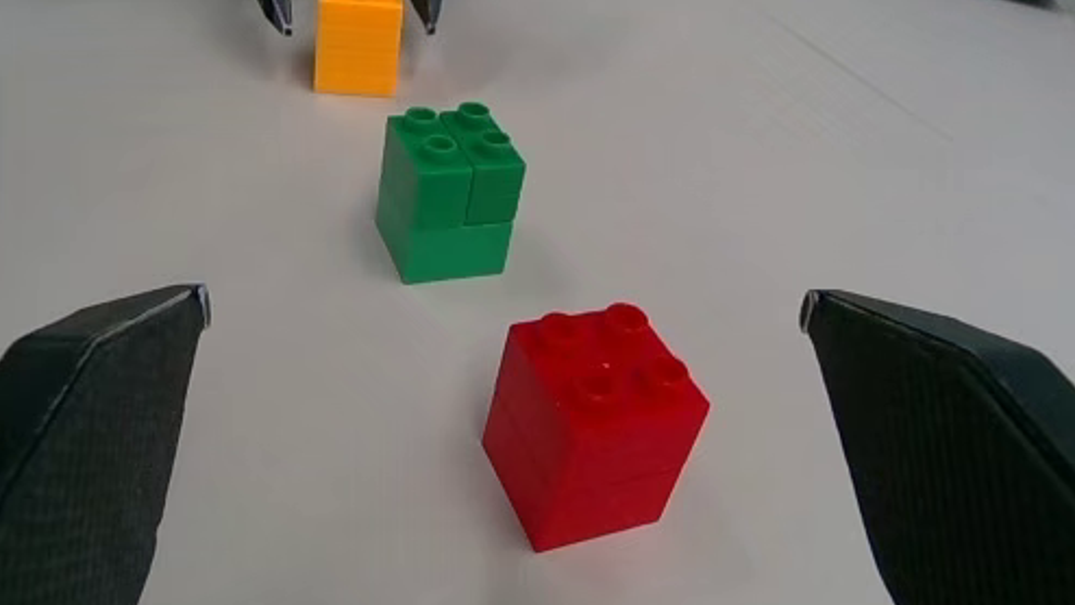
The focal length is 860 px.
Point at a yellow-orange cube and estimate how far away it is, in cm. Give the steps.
Pixel: (362, 3)
Opposite edges: (318, 26), (400, 32)
Size in pixels = √((400 − 318)² + (32 − 26)²) = 82 px
Actual size ≈ 3.0 cm
Depth = focal length × actual size ÷ size in pixels = 860 × 3.0 ÷ 82 = 31.5 cm
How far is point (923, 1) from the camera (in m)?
0.556
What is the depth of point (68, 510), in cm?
6.6
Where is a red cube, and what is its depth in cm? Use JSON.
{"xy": [599, 412], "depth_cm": 16.2}
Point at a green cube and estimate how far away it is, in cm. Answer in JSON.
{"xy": [497, 188], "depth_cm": 23.4}
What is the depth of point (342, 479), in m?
0.190
